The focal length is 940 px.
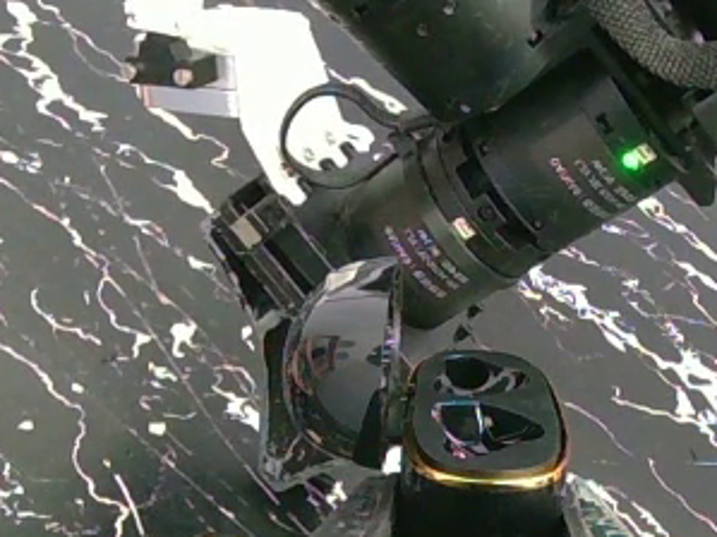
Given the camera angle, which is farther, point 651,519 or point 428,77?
point 651,519

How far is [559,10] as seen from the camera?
0.255 m

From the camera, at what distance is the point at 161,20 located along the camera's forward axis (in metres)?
0.302

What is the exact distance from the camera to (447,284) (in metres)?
0.306

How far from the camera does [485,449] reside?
12.1 centimetres

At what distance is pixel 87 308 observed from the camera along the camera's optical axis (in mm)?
429

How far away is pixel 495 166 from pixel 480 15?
5.1 centimetres

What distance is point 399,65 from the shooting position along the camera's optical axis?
25.9 cm

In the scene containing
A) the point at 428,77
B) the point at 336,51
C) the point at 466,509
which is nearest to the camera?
the point at 466,509

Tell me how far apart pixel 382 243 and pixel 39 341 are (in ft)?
0.578

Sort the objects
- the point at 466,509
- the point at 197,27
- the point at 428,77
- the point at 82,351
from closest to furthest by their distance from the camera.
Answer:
the point at 466,509
the point at 428,77
the point at 197,27
the point at 82,351

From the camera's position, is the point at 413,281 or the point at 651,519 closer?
the point at 413,281

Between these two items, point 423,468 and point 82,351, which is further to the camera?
point 82,351

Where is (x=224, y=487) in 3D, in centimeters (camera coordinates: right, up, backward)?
(-5.4, -8.9, -38.0)

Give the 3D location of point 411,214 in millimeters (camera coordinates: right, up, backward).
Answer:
(17, 17, -302)

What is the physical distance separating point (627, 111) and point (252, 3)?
0.449 meters

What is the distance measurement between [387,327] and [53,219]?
14.16 inches

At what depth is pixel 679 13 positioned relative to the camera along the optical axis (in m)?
0.267

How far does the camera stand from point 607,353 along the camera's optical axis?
512 mm

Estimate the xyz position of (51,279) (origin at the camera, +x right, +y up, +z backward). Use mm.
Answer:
(-134, -6, -436)

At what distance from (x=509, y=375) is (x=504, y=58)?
139 mm

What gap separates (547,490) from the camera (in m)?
0.118

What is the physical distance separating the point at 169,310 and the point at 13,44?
0.670ft
